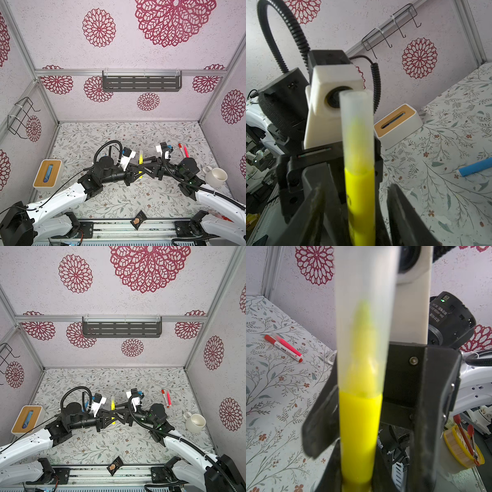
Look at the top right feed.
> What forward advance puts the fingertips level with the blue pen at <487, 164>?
Approx. 18.5 centimetres.
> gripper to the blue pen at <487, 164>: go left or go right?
From what I can see, right.
